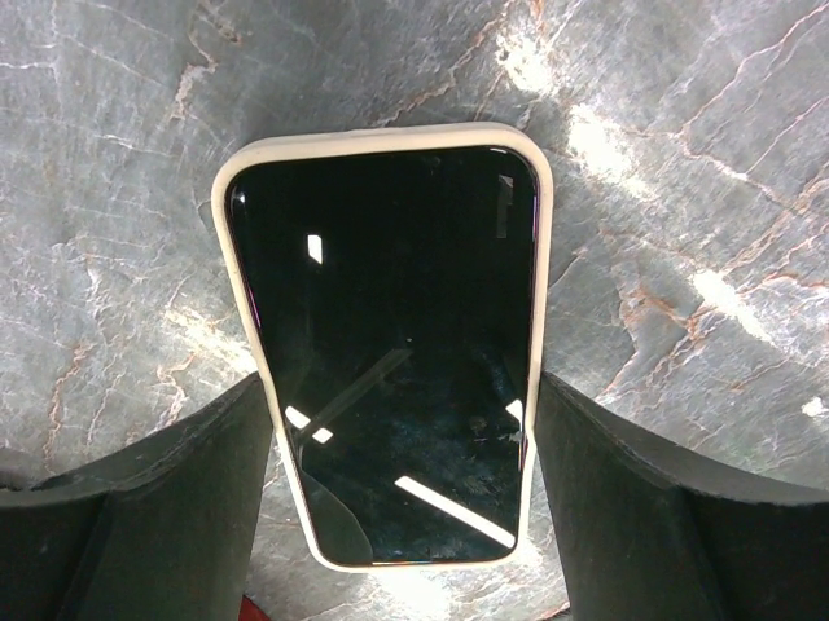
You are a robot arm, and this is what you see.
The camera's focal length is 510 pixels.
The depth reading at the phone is 117 millimetres.
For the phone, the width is 75 millimetres.
